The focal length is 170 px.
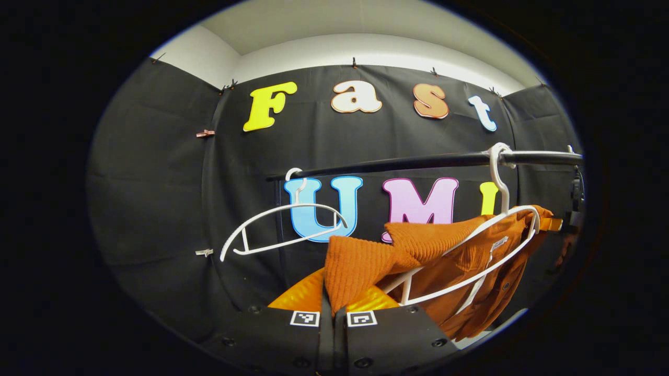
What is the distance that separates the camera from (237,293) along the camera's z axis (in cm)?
67.0

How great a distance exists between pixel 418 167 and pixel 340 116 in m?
0.58

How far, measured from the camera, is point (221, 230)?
67.7 centimetres

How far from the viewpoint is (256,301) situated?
691 millimetres

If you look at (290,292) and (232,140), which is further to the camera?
(232,140)

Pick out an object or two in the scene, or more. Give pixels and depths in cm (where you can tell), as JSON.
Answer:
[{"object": "orange corduroy shirt", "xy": [360, 263]}, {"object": "black rail", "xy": [418, 160], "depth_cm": 18.6}, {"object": "white hanger", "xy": [470, 256]}]

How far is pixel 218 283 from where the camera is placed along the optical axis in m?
0.63

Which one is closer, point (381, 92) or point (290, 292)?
point (290, 292)

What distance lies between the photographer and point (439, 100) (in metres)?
0.58

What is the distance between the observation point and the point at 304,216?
65.1 centimetres

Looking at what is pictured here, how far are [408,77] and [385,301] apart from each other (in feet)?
3.30

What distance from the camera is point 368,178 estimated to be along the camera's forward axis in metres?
0.64

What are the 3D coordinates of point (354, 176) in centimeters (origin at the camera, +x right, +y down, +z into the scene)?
(8.0, -6.7, 64.1)

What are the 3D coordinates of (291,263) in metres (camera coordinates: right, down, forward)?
(-0.186, 0.364, 0.657)

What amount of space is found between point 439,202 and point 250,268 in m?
0.95

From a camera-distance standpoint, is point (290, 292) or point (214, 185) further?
point (214, 185)

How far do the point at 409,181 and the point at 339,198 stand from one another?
28.7 cm

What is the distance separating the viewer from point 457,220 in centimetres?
57.2
